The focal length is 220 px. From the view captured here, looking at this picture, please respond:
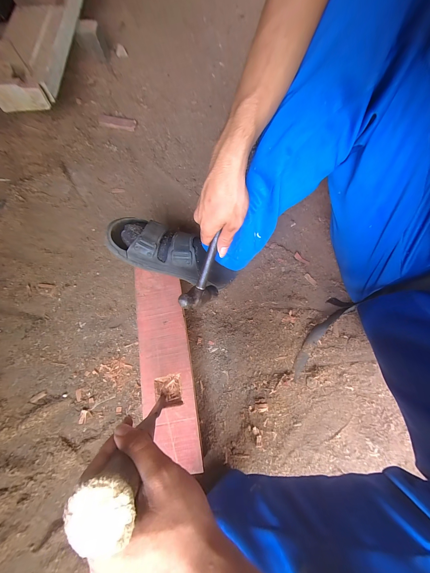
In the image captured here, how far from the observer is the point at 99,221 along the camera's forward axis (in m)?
0.570

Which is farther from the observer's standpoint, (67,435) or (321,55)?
(67,435)

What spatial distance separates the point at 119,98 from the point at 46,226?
1.527 feet

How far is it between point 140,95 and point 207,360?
0.830 meters

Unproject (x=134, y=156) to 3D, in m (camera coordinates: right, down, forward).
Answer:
(-0.237, -0.387, 0.648)

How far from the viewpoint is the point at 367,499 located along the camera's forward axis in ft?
0.619

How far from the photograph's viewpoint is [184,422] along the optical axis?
38.4cm

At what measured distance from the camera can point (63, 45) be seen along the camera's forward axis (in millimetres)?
596

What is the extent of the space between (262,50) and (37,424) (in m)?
0.678

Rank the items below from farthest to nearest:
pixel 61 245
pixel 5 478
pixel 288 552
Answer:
pixel 61 245 → pixel 5 478 → pixel 288 552

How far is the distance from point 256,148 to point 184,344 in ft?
1.148

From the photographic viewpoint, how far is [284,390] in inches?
17.58

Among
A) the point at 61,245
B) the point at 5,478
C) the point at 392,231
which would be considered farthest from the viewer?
the point at 61,245

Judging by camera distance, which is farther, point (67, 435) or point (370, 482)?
point (67, 435)

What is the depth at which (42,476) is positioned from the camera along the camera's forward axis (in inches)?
15.81

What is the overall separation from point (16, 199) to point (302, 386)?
0.830 meters

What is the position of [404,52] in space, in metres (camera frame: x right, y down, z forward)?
(0.171, -0.212, 0.197)

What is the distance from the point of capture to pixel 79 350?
1.556 ft

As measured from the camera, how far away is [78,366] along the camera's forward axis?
464 millimetres

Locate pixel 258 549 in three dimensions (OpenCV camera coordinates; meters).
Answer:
(0.045, 0.277, 0.229)

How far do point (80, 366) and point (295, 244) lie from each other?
575 millimetres

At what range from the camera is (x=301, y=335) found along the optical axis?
1.592 ft

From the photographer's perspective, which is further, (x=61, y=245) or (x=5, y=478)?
(x=61, y=245)
